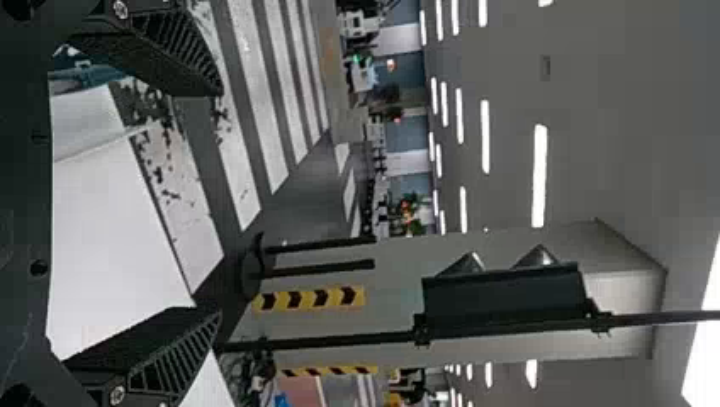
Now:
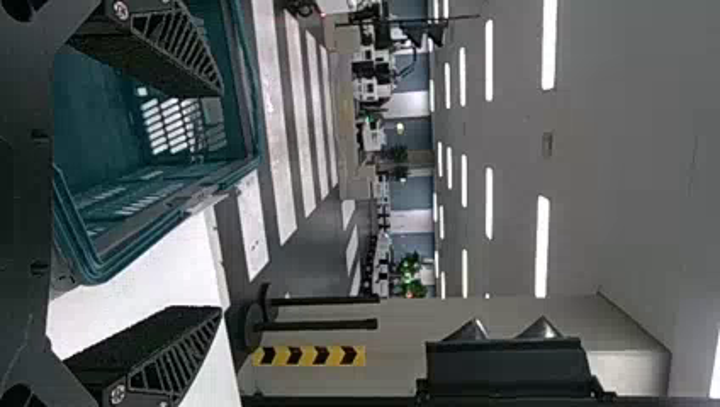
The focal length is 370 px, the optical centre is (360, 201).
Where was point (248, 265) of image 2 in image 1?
[239, 215]
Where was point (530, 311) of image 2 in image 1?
[527, 240]
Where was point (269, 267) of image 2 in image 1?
[261, 215]
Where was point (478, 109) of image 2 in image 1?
[471, 37]
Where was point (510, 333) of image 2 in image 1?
[507, 263]
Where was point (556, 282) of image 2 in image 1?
[553, 211]
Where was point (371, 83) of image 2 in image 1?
[357, 17]
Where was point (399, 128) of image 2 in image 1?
[390, 64]
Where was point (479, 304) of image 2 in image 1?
[477, 238]
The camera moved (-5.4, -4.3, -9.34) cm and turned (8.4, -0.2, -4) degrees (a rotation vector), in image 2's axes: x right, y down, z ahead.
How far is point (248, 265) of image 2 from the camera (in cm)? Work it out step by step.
Match in image 1: (239, 215)
Lens distortion: small
Corrected for the turn = (239, 215) rotated by (-8.4, 0.2, 4) degrees = (236, 261)
Disparity in x = 236 - 248 = -12 px
Pixels from centre = 236 - 360 = -124 px
Depth = (focal length * move right - pixels from centre * move ahead) / disparity = (370 * (-5.4) - (-124) * (-9.34)) / (-12) = (-1998 - 1158.16) / (-12) = -3156.16 / (-12) = 263.0 cm
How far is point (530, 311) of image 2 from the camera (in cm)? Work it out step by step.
Match in image 1: (527, 240)
Lens distortion: small
Corrected for the turn = (527, 240) rotated by (-8.4, 0.2, 4) degrees = (528, 308)
Disparity in y = 308 - 311 = -3 px, too small to triangulate
Depth ≈ 286.5 cm
